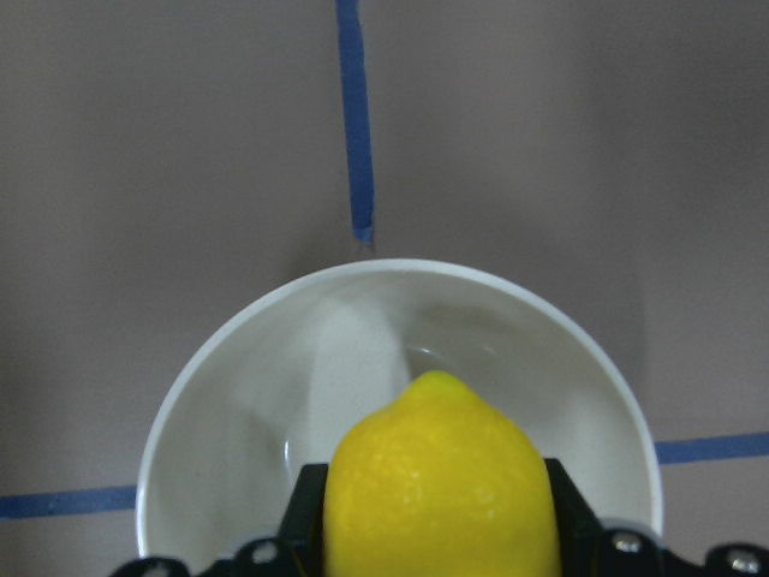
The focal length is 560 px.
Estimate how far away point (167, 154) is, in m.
0.23
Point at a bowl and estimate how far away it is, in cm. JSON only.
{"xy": [262, 403], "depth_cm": 20.8}
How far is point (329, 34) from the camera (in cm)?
22.4
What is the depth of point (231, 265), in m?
0.23
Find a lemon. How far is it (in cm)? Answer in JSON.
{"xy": [439, 486], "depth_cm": 13.1}
